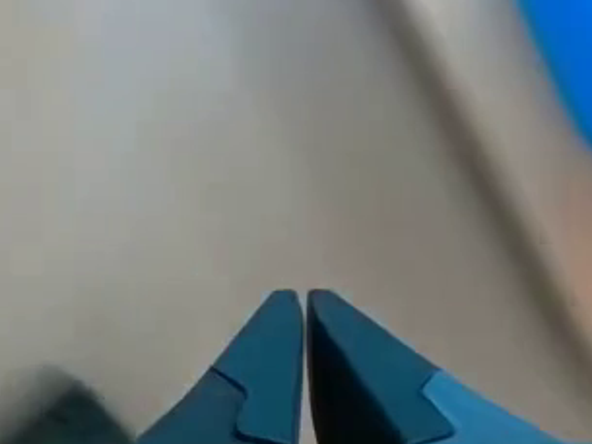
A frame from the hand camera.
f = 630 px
Using depth, how far is point <538, 396> from point <404, 408>?
My estimate is 24.6 centimetres.

Using depth, how far is point <412, 220> from point <371, 415>?
My estimate is 21.7 centimetres.

Using depth, how far is point <117, 111> from point <86, 241>?
My estimate is 5.6 centimetres.

Estimate the distance between the camera and point <538, 396>.
28.7 centimetres.

the depth at point <412, 220>?
The camera is 28.3 centimetres from point <412, 220>.

Which one's further back, point <404, 408> or point <117, 111>?
Point <117, 111> is the farther one.

Camera distance of point <86, 241>?
I'd say 25.9 centimetres.

